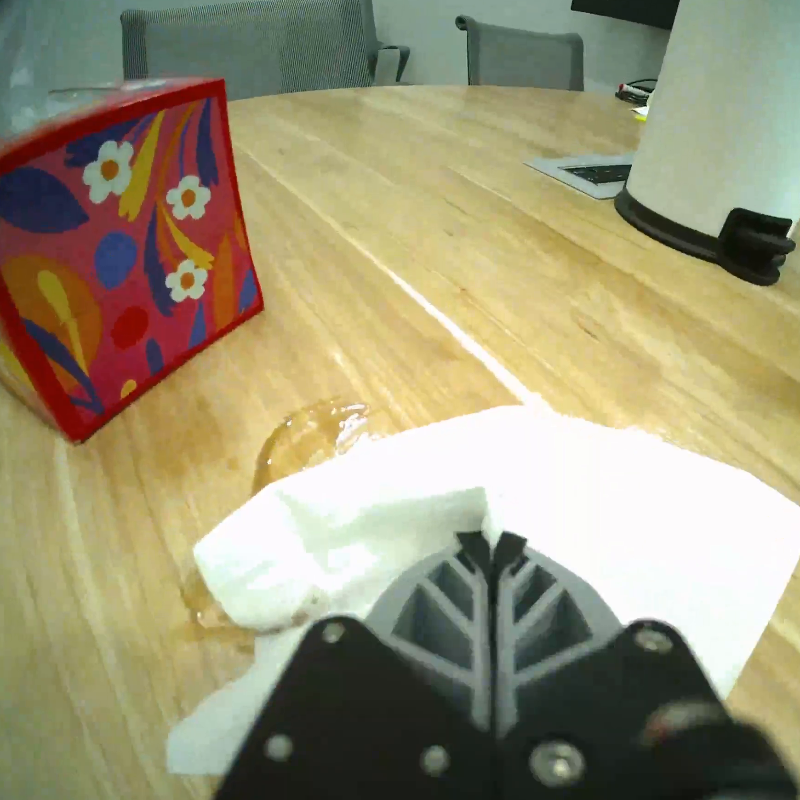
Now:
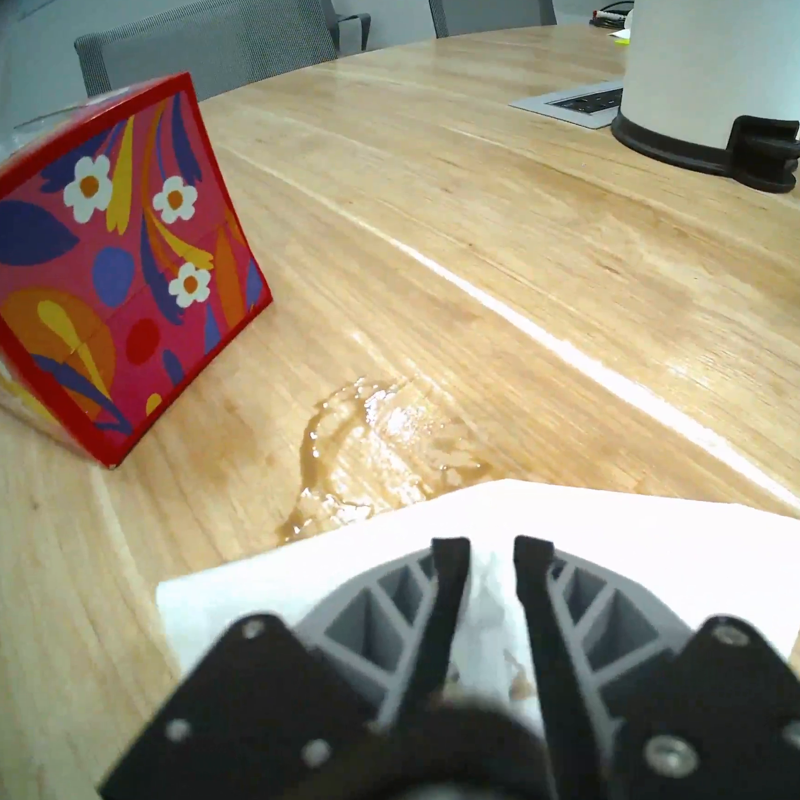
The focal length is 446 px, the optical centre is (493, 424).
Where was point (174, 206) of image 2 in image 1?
[186, 204]
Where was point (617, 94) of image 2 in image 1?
[626, 169]
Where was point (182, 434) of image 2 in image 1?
[150, 422]
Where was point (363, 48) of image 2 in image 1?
[397, 80]
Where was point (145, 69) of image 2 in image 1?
[183, 57]
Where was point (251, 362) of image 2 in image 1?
[231, 365]
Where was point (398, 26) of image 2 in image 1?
[434, 65]
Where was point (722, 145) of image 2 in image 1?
[715, 233]
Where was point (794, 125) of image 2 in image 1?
[786, 223]
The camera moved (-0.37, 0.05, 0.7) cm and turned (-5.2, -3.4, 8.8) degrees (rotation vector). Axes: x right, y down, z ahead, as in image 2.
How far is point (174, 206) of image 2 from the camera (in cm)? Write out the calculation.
Match in image 1: (186, 204)
Lens distortion: too large to triangulate
Depth ≈ 16.3 cm
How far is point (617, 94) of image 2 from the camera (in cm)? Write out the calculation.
Match in image 1: (626, 169)
Lens distortion: too large to triangulate
Depth ≈ 50.2 cm
